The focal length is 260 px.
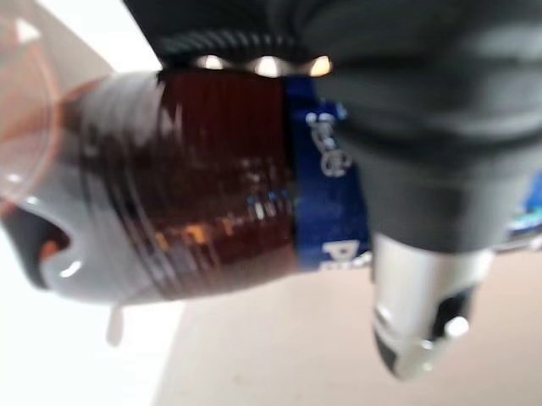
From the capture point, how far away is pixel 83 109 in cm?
6.5

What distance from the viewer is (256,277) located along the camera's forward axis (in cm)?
7.7

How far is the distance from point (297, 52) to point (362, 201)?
0.145 feet

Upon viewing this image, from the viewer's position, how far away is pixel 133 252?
6.9 centimetres

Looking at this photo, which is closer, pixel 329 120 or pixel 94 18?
pixel 329 120

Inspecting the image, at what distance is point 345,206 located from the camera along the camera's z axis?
6.7 cm

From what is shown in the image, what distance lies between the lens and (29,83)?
0.367 ft

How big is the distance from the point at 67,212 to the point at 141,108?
0.110 feet

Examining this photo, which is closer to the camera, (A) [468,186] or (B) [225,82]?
(A) [468,186]

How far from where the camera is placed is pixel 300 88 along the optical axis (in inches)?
2.80

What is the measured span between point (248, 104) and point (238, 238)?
36 mm

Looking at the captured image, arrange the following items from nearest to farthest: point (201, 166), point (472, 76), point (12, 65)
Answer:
1. point (472, 76)
2. point (201, 166)
3. point (12, 65)

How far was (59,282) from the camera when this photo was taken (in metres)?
0.08

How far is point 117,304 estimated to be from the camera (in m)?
0.08

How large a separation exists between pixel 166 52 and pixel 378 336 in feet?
0.35

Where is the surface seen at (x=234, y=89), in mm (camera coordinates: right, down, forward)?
(-12, -35, 72)

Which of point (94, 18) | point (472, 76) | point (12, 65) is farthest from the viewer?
point (94, 18)

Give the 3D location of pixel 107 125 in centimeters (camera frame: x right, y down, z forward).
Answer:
(-4.1, -2.2, 6.4)

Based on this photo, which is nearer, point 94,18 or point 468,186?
point 468,186

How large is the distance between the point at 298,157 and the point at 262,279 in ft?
0.12

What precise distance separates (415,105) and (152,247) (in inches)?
2.57

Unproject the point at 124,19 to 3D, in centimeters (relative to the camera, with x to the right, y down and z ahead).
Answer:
(-10.0, -13.1, 17.3)

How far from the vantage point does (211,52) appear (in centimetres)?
7.5
